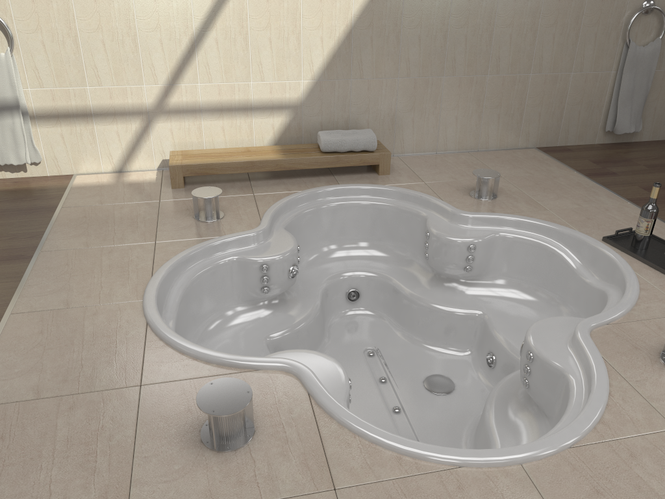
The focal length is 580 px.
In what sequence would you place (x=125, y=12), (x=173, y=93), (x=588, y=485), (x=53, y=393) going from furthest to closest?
(x=173, y=93), (x=125, y=12), (x=53, y=393), (x=588, y=485)

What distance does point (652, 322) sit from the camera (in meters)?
2.12

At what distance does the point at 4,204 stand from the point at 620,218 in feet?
10.5

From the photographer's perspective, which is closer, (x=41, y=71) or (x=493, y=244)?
(x=493, y=244)

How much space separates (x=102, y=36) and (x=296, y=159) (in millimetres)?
1228

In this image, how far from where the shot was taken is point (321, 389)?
174 centimetres

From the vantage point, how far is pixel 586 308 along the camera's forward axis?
2.67 metres

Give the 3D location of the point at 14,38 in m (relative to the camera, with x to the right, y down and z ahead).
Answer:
(-1.67, -1.11, 3.03)

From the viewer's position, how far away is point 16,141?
318 centimetres

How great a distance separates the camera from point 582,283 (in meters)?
2.68

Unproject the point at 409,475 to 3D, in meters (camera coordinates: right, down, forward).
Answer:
(0.20, 0.58, 1.49)

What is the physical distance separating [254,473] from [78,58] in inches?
102

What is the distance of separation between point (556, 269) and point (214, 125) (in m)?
2.09

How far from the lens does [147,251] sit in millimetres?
2556

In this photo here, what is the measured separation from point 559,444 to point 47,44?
3.08 m

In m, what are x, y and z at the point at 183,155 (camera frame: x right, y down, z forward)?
(-0.86, -0.54, 3.31)

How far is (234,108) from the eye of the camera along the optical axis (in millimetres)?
3440

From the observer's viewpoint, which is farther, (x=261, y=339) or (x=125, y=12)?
(x=125, y=12)

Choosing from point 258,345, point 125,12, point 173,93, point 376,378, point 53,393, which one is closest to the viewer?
point 53,393

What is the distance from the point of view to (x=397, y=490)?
1.44m

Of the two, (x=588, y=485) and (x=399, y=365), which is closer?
(x=588, y=485)

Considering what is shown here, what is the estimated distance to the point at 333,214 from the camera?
324 cm

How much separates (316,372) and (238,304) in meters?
0.93
